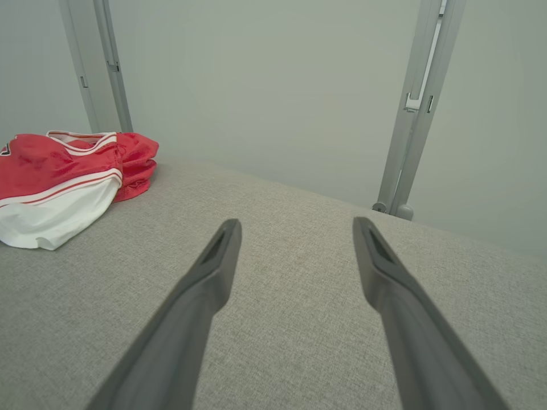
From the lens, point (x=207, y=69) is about 29 inches away.
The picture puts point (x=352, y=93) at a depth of 23 inches.
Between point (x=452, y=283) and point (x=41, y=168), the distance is 20 inches.
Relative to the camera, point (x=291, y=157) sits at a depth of 28 inches.
